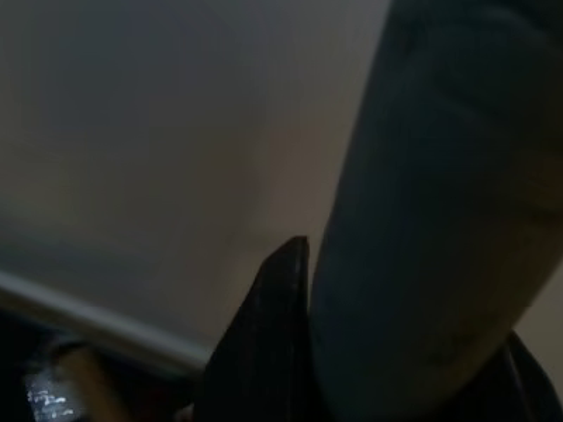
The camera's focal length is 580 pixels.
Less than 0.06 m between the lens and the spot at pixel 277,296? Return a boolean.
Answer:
false
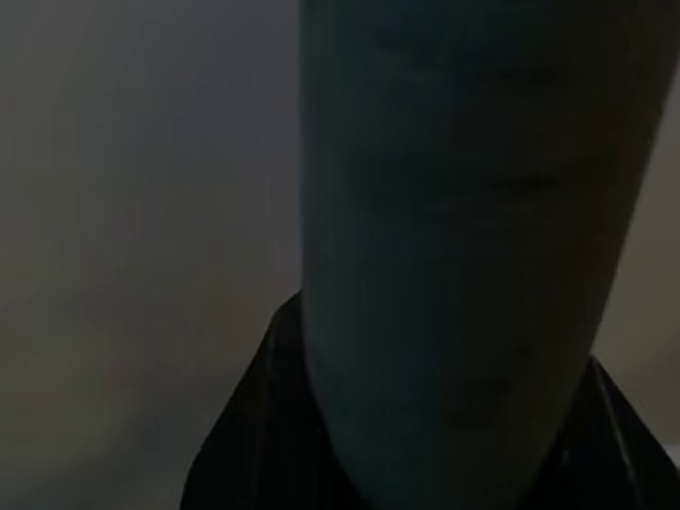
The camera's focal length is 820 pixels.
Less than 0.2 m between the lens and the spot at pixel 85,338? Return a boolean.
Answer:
false
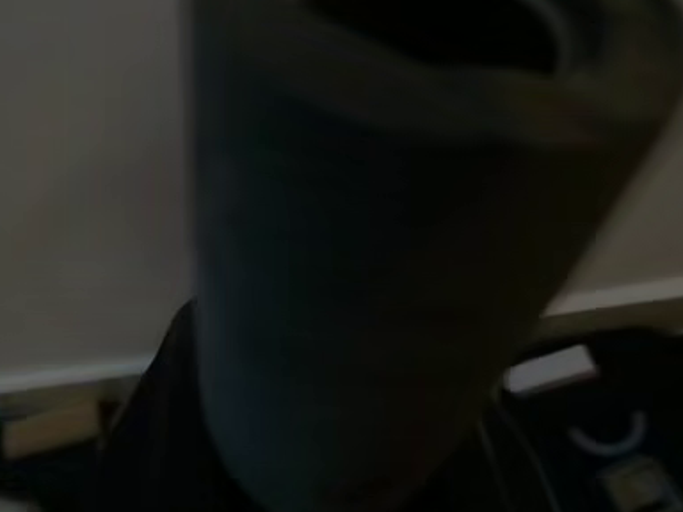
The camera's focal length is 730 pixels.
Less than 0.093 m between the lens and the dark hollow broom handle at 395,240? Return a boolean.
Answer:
true
